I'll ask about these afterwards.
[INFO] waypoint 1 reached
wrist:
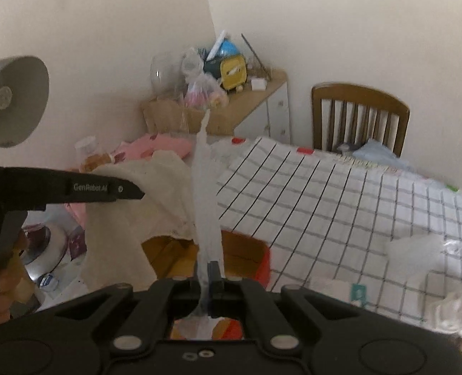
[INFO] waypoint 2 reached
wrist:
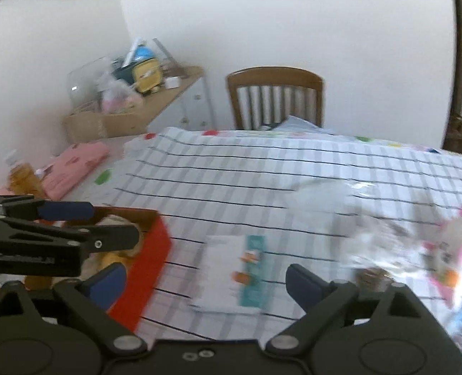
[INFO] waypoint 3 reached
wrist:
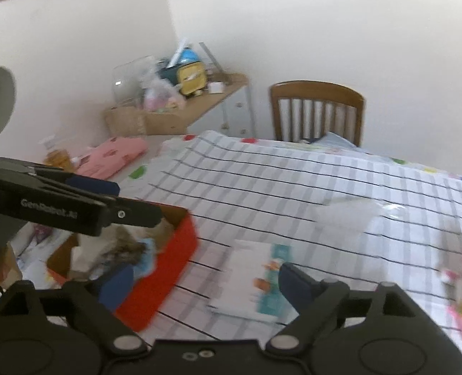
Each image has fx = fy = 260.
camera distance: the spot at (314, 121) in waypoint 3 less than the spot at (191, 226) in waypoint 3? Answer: no
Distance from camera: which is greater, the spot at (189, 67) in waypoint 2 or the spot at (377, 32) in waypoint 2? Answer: That would be the spot at (189, 67) in waypoint 2.
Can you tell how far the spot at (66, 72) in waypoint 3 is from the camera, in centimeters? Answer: About 72.8 centimetres.
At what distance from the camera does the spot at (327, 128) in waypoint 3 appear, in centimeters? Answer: I'd say 117.1 centimetres.
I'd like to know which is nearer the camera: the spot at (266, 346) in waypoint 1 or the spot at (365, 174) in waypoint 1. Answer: The spot at (266, 346) in waypoint 1 is in front.
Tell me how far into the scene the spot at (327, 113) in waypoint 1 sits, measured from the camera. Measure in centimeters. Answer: The spot at (327, 113) in waypoint 1 sits about 115.4 centimetres away.
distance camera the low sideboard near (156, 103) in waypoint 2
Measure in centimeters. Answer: About 91.9 centimetres.
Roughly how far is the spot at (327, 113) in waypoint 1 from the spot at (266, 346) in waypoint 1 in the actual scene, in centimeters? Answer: Around 124.8 centimetres.
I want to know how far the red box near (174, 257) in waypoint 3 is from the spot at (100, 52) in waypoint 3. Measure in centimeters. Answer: roughly 90.0 centimetres
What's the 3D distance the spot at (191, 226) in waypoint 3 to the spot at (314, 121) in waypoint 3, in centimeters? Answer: 99.2 centimetres or so.
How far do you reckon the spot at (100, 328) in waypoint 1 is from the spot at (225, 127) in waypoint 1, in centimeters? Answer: About 74.3 centimetres.
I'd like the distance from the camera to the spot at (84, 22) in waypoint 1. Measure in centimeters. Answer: It's about 60.1 centimetres away.
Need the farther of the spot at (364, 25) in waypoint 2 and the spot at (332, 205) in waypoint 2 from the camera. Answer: Farther: the spot at (364, 25) in waypoint 2
